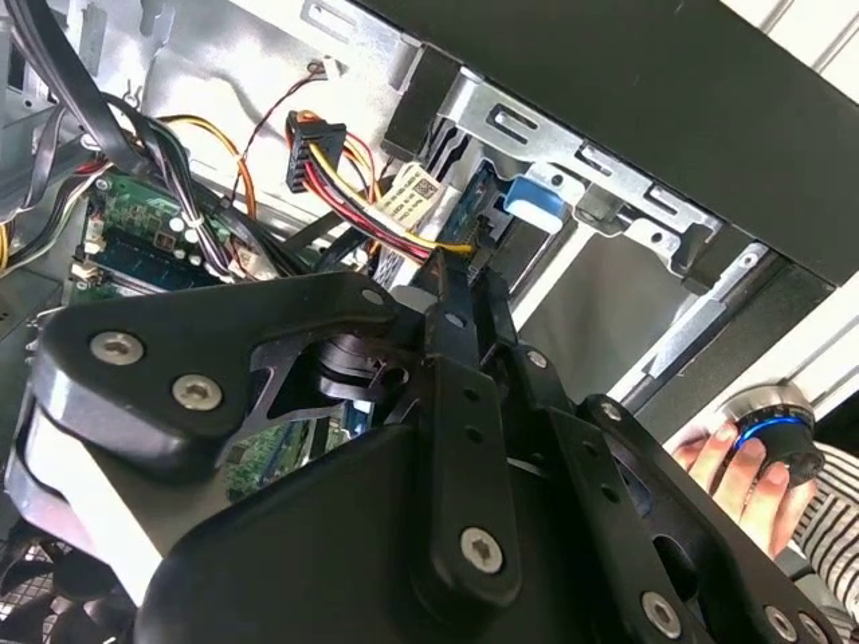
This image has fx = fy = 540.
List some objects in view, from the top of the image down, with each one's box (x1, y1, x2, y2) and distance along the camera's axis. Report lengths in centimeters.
green circuit board: [102, 176, 230, 254], 29.8 cm
green circuit board: [70, 284, 122, 305], 32.7 cm
green circuit board: [225, 415, 349, 502], 40.3 cm

